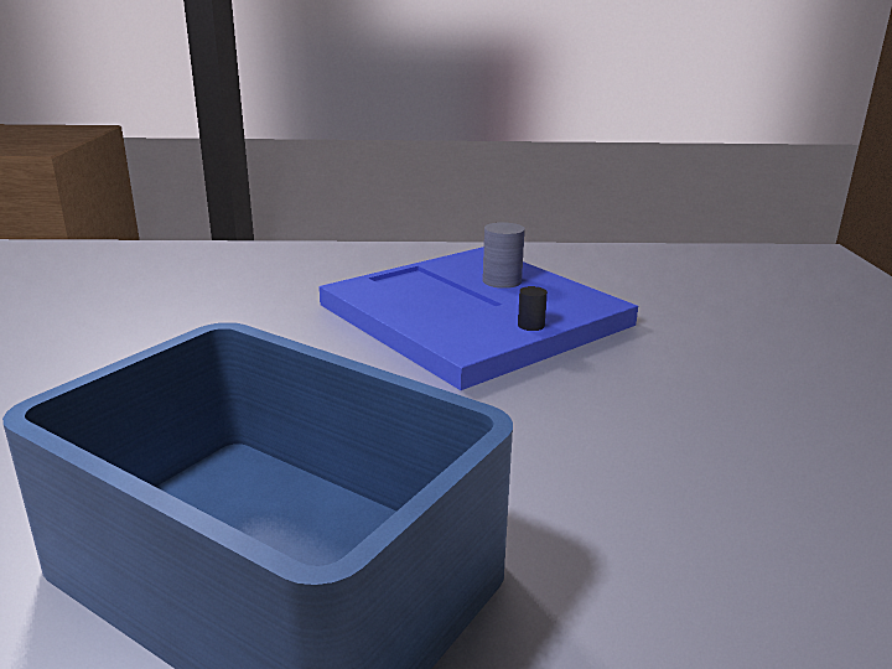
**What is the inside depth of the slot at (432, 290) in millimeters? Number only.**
4

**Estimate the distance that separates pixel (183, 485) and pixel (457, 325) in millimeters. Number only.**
214

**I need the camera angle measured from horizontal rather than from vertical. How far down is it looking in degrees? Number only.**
24

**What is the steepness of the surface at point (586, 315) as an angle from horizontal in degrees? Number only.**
1

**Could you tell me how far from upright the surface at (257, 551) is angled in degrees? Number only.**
90

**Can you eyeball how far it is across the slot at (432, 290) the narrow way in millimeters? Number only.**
48

